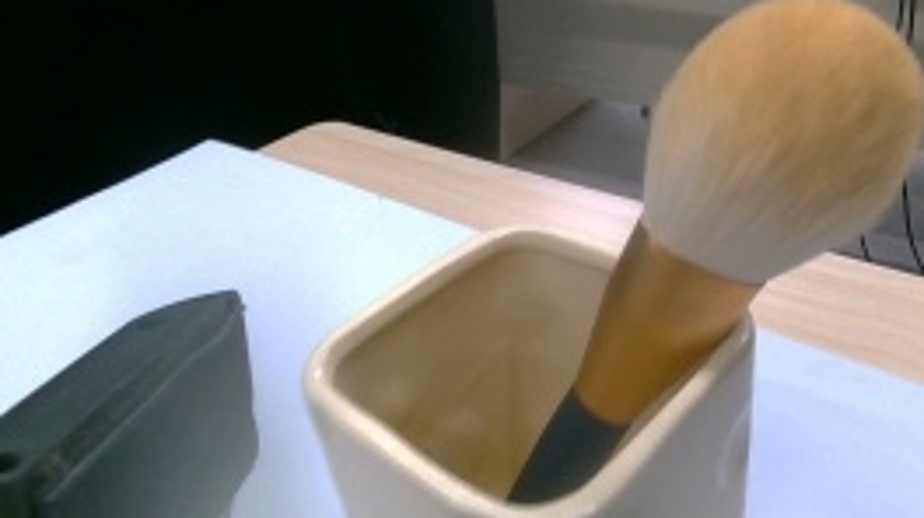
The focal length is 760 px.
Bucketing x into two bins where bin 0 is the right half, which does the gold ferrule fall in, column 0 or column 1?
1: column 1
2: column 0
-> 2
To keep the gold ferrule in view, which half of the photo should you cover, the right or left?
1: right
2: left
-> 2
